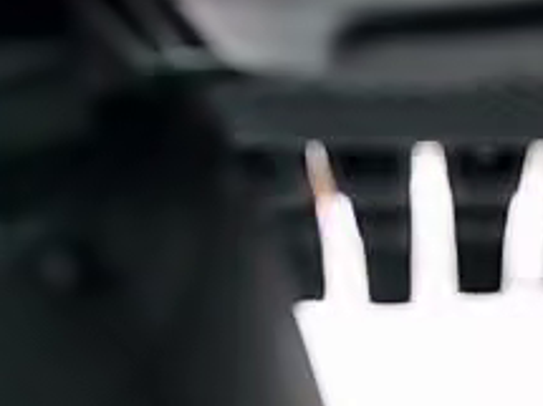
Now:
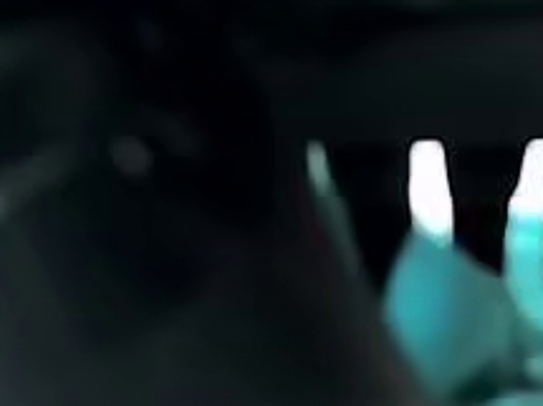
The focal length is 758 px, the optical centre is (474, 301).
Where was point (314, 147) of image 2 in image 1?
on the gripper
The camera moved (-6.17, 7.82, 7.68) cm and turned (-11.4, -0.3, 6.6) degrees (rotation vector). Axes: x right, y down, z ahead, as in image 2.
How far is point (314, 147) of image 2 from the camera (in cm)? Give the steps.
Same point in image 1: it moves with the camera, so can't triangulate
Depth ≈ 7.4 cm
